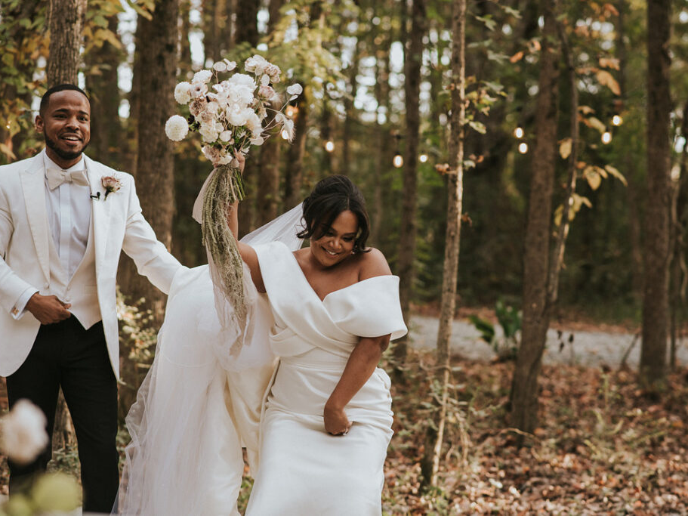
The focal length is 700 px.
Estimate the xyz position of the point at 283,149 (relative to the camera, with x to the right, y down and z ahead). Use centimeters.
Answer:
(-94, -168, 1089)

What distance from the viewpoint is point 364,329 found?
3165 mm

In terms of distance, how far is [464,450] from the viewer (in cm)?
565

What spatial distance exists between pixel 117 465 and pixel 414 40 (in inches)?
249

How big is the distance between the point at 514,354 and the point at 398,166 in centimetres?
488

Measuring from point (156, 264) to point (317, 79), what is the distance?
3866 millimetres

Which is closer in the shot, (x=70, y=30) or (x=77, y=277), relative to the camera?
(x=77, y=277)

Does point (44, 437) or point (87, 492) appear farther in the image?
point (87, 492)

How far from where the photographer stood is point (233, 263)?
10.3 ft

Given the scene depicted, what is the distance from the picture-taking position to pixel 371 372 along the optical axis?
3.19 metres

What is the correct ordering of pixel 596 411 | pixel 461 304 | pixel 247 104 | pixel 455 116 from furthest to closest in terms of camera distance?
1. pixel 461 304
2. pixel 596 411
3. pixel 455 116
4. pixel 247 104

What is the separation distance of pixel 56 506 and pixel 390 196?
18814mm

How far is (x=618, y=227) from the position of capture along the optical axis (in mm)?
22596

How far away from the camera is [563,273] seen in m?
21.2

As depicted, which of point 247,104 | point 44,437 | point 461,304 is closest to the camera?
point 44,437

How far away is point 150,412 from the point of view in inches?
134

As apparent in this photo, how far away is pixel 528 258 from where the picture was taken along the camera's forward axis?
7145 millimetres

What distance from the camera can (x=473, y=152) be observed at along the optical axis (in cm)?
1683

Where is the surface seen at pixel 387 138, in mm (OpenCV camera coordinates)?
(1132, -3079, 18005)

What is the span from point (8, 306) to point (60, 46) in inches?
77.2

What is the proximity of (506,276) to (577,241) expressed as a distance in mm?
3016

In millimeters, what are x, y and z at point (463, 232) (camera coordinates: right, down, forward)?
(3558, -766, 20777)

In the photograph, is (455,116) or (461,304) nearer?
(455,116)
